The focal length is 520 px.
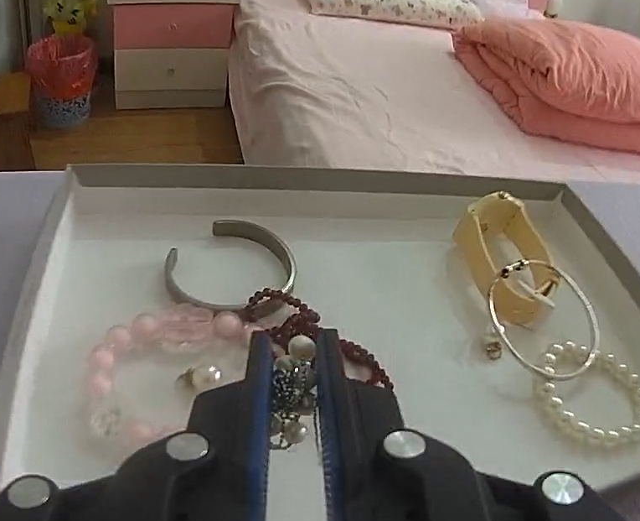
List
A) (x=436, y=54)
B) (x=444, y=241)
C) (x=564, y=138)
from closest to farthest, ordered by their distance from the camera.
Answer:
(x=444, y=241) < (x=564, y=138) < (x=436, y=54)

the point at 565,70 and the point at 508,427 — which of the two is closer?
the point at 508,427

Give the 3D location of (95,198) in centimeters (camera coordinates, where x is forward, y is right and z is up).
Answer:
(26.7, -12.5, 3.3)

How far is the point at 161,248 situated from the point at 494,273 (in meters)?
0.178

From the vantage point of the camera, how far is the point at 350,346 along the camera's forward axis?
0.761 ft

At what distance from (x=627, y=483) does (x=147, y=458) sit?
0.636ft

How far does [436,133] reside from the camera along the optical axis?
3.578ft

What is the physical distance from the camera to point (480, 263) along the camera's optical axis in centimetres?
27.5

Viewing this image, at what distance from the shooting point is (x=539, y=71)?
1125 millimetres

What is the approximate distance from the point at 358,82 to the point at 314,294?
1073 mm

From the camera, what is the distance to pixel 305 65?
1.261 m

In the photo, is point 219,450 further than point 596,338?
No

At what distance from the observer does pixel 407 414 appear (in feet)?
0.717

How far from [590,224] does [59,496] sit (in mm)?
336

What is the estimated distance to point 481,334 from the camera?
0.261m

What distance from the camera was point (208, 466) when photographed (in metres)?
0.072

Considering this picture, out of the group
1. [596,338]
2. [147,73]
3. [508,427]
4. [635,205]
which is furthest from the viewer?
[147,73]

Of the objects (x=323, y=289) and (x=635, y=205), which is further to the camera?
(x=635, y=205)

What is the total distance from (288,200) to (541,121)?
1.090m

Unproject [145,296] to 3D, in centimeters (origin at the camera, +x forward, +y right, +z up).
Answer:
(24.1, -8.5, -1.8)

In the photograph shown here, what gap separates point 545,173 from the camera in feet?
3.482

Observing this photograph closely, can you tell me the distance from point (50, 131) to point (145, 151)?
0.388 metres

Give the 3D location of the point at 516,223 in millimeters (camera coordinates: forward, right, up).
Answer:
(298, 120, 21)
